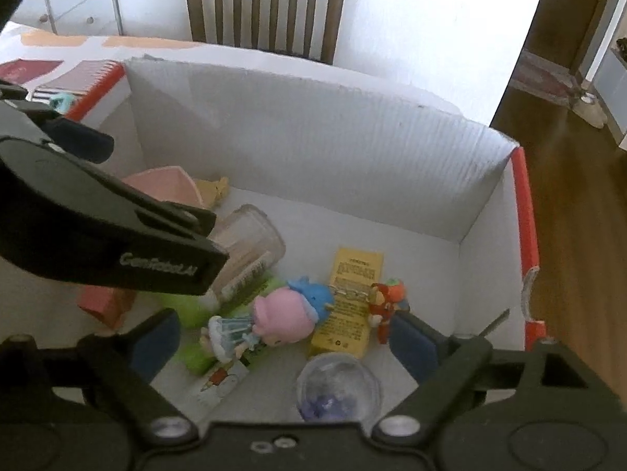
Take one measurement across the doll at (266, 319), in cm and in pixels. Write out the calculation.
Real size ≈ 2.7 cm
Edge pixels: (256, 298), (278, 344)
Size in the image = √((278 − 256)² + (344 − 298)²) = 51 px
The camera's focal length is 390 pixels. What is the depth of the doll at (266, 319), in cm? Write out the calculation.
Depth = focal length × real size ÷ size in the image = 390 × 2.7 ÷ 51 = 20.6 cm
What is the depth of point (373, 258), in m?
0.242
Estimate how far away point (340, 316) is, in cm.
21.7
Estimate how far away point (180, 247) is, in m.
0.109
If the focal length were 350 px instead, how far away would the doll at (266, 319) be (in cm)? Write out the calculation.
Depth = focal length × real size ÷ size in the image = 350 × 2.7 ÷ 51 = 18.5 cm
